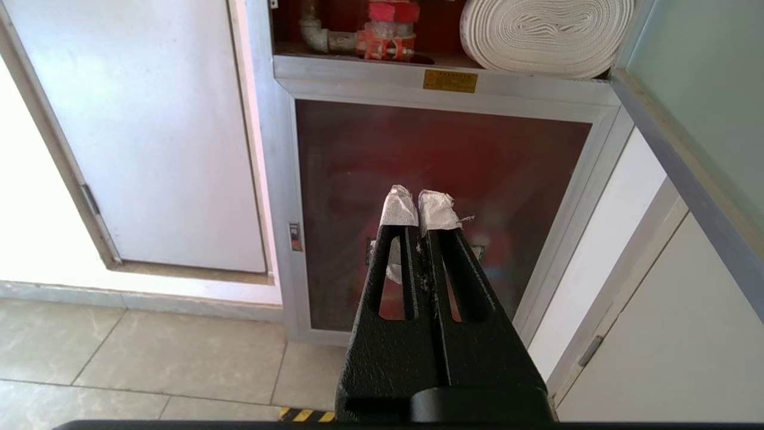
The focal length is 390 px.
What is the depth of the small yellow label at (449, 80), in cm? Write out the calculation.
Actual size ≈ 9.2 cm
Endpoints: (423, 78), (476, 83)
Apparent size = sqrt((476 - 423)^2 + (83 - 78)^2) = 53 px
Distance = focal length * actual size / apparent size = 390 * 9.2 / 53 = 67.7 cm
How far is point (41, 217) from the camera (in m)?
1.191
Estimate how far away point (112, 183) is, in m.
1.129
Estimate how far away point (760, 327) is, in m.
0.478
